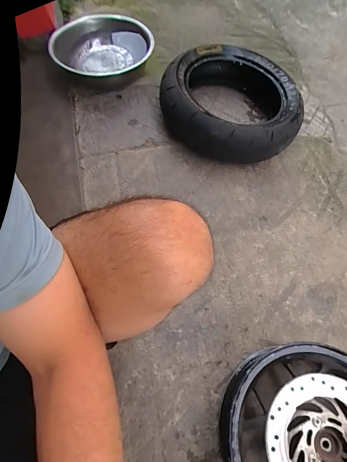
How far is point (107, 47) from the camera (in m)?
0.964
